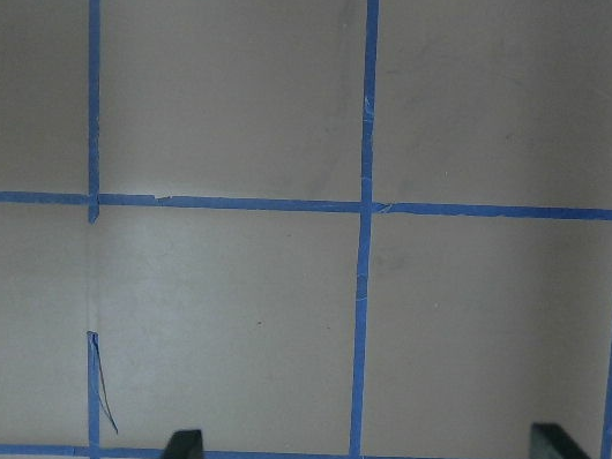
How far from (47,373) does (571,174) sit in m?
0.513

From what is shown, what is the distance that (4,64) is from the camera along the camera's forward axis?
1.594 ft

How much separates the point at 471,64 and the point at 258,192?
0.723 ft

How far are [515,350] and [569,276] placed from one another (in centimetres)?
8.4

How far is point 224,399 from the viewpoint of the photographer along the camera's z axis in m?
0.500

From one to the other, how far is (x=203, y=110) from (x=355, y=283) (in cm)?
20.6

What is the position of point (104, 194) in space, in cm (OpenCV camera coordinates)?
(-18.1, -3.2, 49.1)

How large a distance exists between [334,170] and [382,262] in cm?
9.5

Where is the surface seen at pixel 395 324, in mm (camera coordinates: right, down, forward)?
(83, 88, 491)

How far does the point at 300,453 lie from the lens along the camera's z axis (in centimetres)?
50.1

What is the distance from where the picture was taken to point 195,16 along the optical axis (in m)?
0.478

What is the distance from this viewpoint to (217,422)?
1.646 ft

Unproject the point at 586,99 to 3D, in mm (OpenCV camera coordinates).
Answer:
(249, -115, 472)

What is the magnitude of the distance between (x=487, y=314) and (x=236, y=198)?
253mm

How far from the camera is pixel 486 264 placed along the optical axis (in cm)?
48.4

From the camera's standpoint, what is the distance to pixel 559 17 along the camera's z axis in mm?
468

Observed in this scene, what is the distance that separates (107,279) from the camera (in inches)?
19.53

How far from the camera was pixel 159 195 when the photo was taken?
0.489 m
